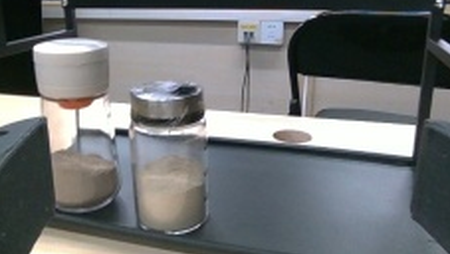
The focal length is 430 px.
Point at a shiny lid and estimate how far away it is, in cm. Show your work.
Location: (167, 102)
Edges: (131, 104), (203, 104)
Span in pixels = 203 − 131 = 72 px
Actual span ≈ 5.3 cm
Distance = focal length × actual span ÷ span in pixels = 430 × 5.3 ÷ 72 = 31.7 cm
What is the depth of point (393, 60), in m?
1.041
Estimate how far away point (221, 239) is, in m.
0.355
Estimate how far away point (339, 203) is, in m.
0.407
